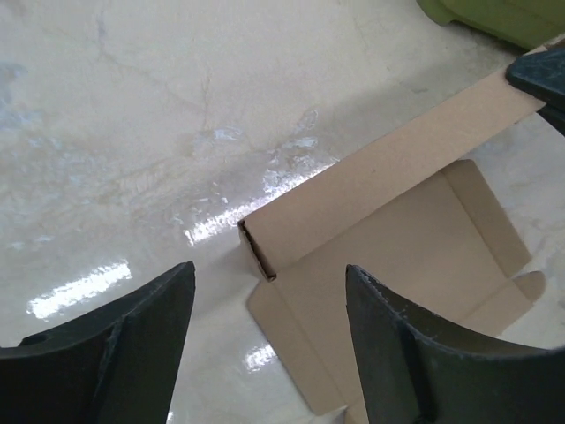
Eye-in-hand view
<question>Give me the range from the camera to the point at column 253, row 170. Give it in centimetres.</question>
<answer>29.6 cm</answer>
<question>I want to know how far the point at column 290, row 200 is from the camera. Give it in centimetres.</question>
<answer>16.1 cm</answer>
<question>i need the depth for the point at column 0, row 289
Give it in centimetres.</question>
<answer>23.7 cm</answer>
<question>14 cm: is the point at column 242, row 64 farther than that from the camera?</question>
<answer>yes</answer>
